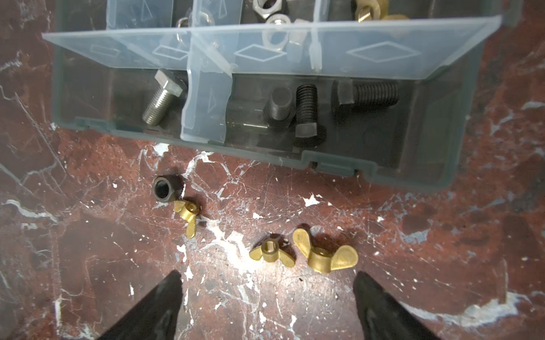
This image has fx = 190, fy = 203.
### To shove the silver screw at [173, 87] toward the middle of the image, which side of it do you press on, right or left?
left

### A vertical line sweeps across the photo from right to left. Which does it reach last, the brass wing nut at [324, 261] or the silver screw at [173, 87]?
the silver screw

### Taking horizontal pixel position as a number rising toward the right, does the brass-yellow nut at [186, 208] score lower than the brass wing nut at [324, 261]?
yes

